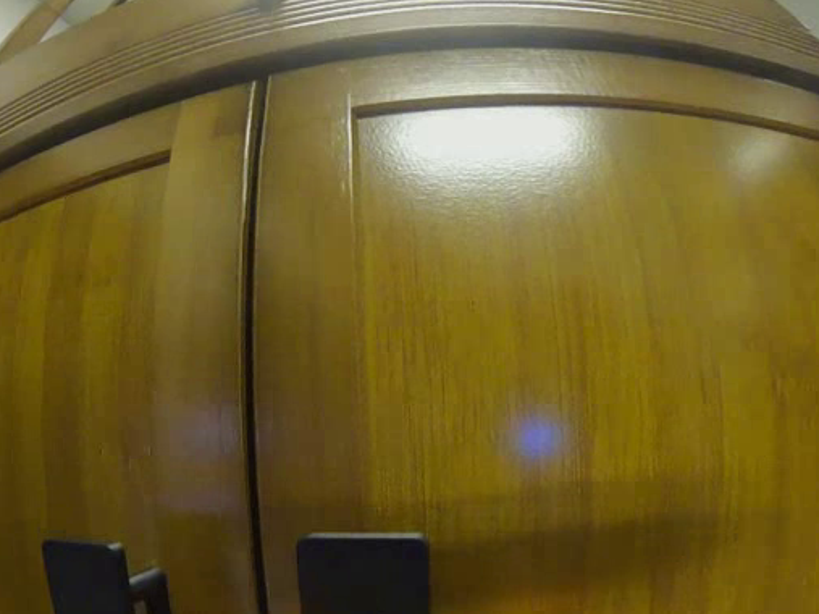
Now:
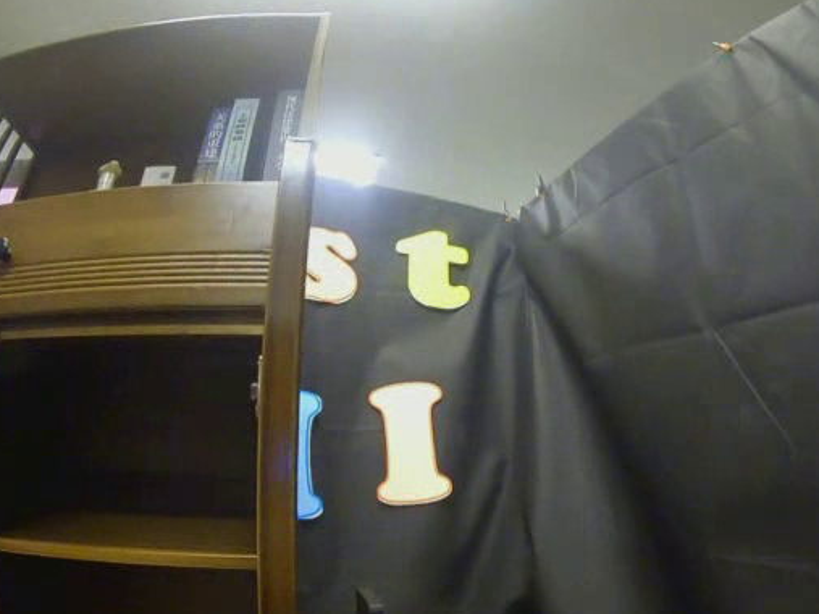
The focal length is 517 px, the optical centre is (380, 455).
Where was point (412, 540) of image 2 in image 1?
hidden
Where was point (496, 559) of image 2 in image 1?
hidden
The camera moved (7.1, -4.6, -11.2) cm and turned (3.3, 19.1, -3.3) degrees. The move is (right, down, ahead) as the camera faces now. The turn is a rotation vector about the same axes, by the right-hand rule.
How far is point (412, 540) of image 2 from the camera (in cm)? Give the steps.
Match in image 1: hidden, so can't triangulate
Depth by eye ≈ 116.3 cm
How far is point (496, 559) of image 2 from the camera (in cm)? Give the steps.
Match in image 1: hidden, so can't triangulate
Depth by eye ≈ 119.3 cm
